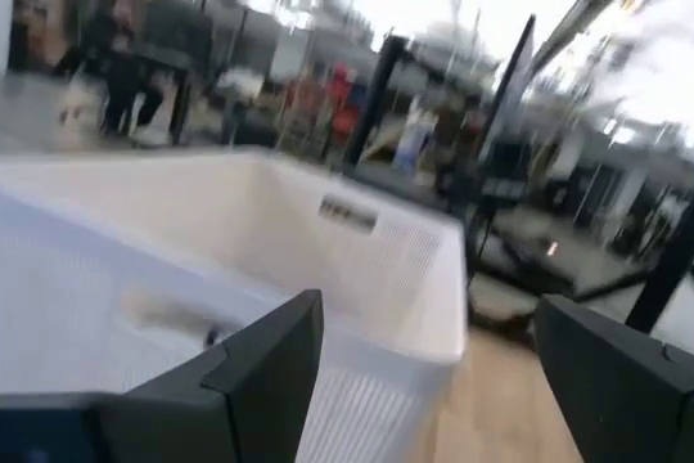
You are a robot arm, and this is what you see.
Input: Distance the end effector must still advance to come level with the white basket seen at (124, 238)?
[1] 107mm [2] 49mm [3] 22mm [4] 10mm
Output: 1
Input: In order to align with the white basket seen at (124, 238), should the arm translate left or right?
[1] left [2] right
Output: 1
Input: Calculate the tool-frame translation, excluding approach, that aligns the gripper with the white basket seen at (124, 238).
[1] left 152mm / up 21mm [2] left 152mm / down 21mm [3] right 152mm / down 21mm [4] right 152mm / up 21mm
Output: 2
